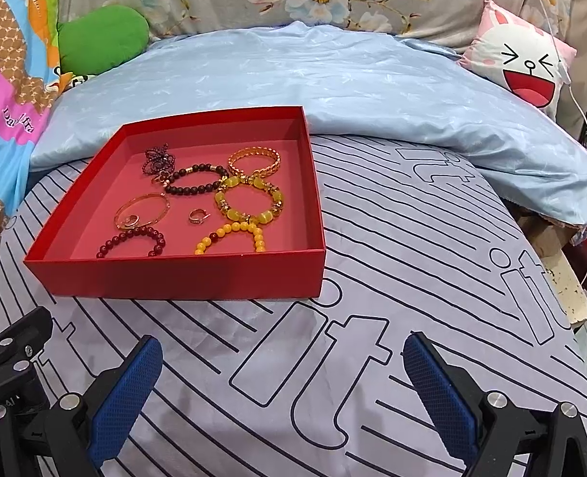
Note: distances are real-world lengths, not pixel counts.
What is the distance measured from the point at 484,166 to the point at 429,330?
34.1 centimetres

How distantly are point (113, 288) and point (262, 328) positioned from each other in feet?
0.38

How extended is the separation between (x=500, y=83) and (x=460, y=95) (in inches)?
16.43

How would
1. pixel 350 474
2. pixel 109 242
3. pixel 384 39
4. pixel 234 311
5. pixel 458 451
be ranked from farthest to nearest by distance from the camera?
1. pixel 384 39
2. pixel 109 242
3. pixel 234 311
4. pixel 350 474
5. pixel 458 451

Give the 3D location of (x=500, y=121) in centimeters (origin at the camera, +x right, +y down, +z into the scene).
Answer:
(38.8, -22.5, 42.9)

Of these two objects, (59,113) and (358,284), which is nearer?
(358,284)

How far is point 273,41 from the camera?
29.68 inches

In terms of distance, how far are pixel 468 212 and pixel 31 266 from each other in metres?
0.42

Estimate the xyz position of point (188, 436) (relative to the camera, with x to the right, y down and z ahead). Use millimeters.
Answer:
(-62, 117, 140)

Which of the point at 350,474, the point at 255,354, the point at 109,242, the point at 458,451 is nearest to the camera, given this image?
the point at 458,451

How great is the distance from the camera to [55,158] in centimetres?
34.4

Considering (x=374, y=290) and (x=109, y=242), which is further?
(x=109, y=242)

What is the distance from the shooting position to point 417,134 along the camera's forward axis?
37.0cm

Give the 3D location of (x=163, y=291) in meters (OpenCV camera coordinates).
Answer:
(-0.093, 0.038, 0.197)

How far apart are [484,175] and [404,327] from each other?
34.2 cm

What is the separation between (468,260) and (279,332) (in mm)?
176

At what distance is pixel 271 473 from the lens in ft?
0.42

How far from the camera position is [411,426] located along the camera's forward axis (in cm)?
14.4

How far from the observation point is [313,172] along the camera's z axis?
0.771 feet

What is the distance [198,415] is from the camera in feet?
0.49

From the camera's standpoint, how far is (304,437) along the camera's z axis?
143 mm

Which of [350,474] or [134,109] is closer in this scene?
[350,474]

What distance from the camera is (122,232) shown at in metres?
0.26
